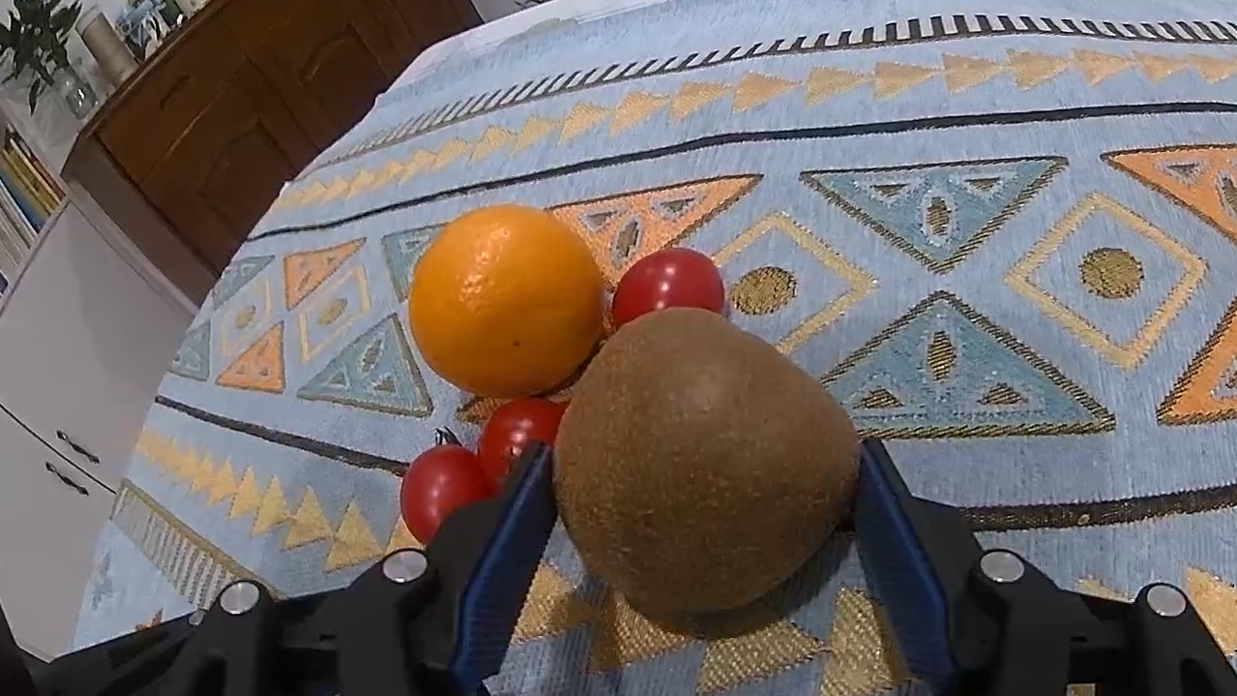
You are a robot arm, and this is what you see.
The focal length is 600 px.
If I'm facing the camera, should I look to my left or right of the large orange located at x=509, y=285 to find the kiwi?
Answer: left
From the viewpoint of someone facing the lens, which side is the kiwi on when compared to the large orange located at x=509, y=285, right or left?
Answer: left
If this photo were rotated 180 degrees, which would then sit nearer the bottom edge, the large orange located at x=509, y=285 or the kiwi?
Answer: the large orange
Would the lens need a shorter focus distance for the large orange located at x=509, y=285 than for the kiwi?
Answer: no
Someone says the large orange located at x=509, y=285 is nearer to the camera than the kiwi. Are they right?
Answer: no
